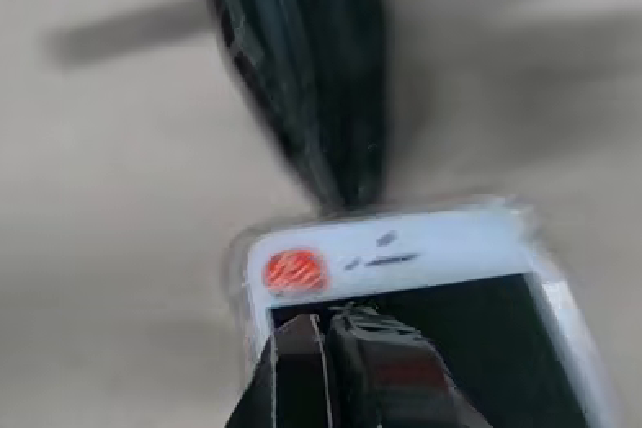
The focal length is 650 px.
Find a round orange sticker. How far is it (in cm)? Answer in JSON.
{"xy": [298, 271], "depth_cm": 11.5}
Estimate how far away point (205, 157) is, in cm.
13.1
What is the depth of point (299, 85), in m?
0.117
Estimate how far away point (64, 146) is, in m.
0.131
